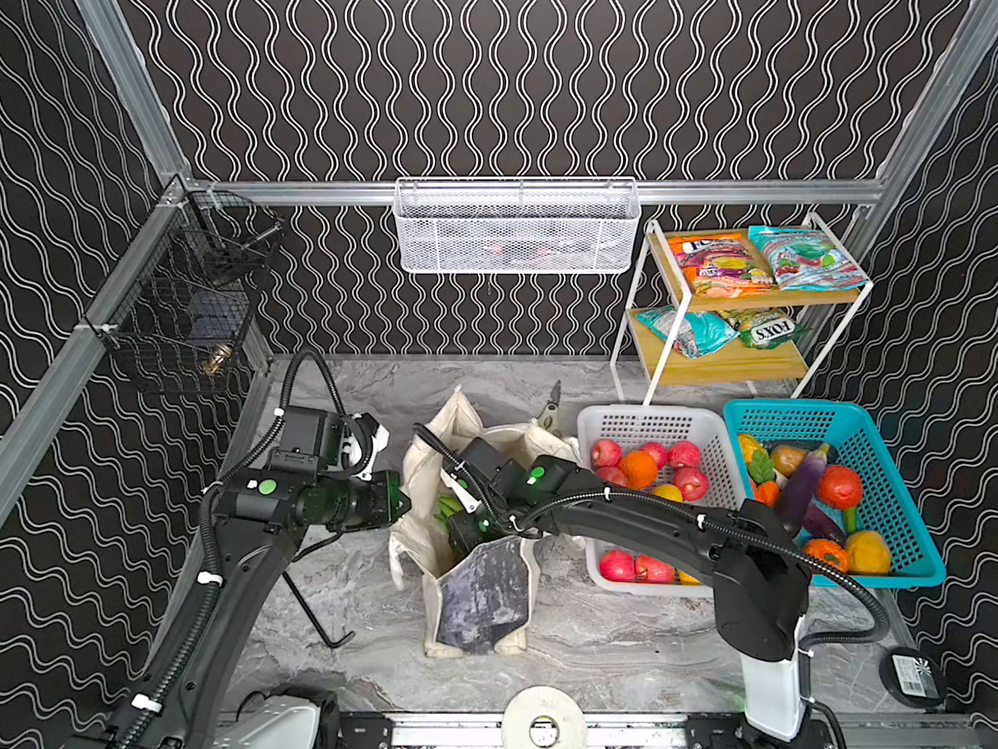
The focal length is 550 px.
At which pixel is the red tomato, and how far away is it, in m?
(841, 488), 0.945 m
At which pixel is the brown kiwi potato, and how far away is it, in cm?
(786, 459), 100.6 cm
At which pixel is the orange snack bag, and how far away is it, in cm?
(722, 265), 84.4 cm
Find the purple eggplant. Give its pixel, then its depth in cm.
(801, 487), 95.9 cm
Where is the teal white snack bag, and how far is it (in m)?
(700, 332), 1.016 m
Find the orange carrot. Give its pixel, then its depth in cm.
(762, 468), 100.0 cm
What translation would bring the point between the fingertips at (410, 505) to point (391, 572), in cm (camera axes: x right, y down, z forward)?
-1.8, 7.9, -4.4
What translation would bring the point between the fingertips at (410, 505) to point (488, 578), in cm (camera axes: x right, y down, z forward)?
10.7, 9.3, -2.7
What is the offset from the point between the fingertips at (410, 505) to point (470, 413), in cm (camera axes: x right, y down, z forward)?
7.9, -12.7, 5.4
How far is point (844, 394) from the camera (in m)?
1.081
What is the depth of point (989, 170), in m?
0.753
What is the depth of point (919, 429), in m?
0.867
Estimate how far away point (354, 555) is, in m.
0.943
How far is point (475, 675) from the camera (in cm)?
82.5
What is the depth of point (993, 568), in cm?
73.7
